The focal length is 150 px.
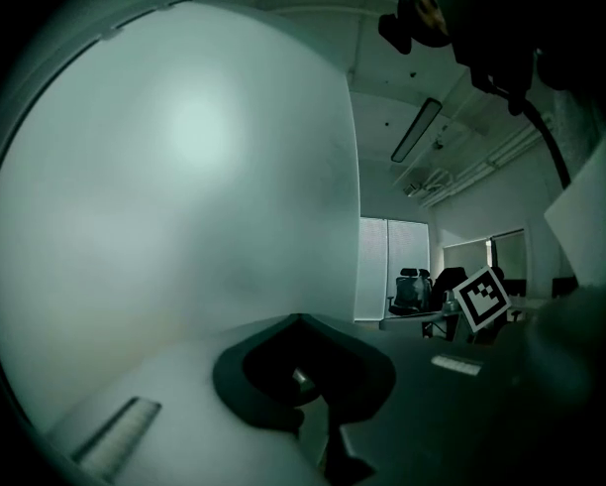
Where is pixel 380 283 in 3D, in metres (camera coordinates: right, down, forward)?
(1.524, 0.788, 2.682)

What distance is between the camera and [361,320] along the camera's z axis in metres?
2.620

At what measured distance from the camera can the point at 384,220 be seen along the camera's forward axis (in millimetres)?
2837

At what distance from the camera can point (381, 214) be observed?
284.6 centimetres

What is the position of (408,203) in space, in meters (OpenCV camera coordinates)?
(2.323, -0.860, 2.835)

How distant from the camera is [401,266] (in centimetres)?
269.7

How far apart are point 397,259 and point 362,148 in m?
2.364

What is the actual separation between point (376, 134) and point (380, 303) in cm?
318.2

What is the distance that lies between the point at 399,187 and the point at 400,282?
79.95 inches

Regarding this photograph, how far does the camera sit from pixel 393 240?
2.778 m

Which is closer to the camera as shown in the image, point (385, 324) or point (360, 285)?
point (385, 324)

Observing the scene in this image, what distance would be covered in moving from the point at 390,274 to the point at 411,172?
243.8 centimetres

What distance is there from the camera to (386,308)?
2594 mm

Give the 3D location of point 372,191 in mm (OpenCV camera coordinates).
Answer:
(1488, -1087, 2917)

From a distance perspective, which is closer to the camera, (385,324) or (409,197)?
(385,324)

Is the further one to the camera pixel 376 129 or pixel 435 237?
pixel 435 237

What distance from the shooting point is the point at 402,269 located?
8.248ft

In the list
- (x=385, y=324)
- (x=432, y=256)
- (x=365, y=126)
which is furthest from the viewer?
(x=432, y=256)

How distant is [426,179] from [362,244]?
2.342 metres

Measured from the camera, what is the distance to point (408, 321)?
0.181m

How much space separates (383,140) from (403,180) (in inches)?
43.22

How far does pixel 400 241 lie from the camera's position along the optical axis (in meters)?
2.760

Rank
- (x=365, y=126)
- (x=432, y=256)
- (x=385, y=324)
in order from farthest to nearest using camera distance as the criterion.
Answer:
(x=432, y=256)
(x=365, y=126)
(x=385, y=324)
